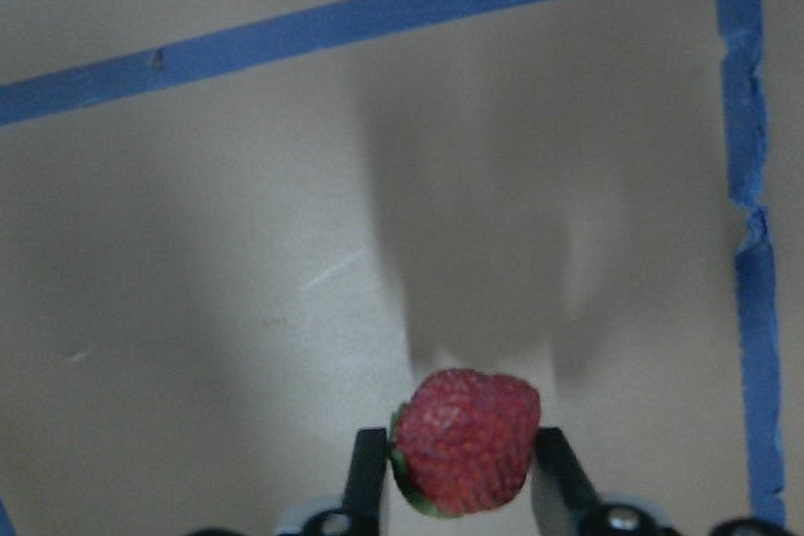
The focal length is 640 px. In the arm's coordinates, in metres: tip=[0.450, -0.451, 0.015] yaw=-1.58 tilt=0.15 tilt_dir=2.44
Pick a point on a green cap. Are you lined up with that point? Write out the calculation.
Green cap: pixel (412, 490)
Spot straight below the gripper: (459, 467)
Gap right in the picture ≈ -0.010 m
Gap up in the picture ≈ 0.004 m
Picture right, in the arm's axes = (cos(yaw), sin(yaw)) = (cos(-1.58), sin(-1.58)) = (-0.009, -1.000)
Picture up, in the arm's axes = (-sin(yaw), cos(yaw)) = (1.000, -0.009)
Move = gap right × picture right + gap up × picture up = -0.010 × (-0.009, -1.000) + 0.004 × (1.000, -0.009) = (0.004, 0.010) m
Goal = tip + move = (0.450, -0.451) + (0.004, 0.010) = (0.454, -0.441) m
Distance to move = √(0.004² + 0.010²) = 0.011 m
Lined up (within 0.02 m)? 0.011 < 0.02, so yes
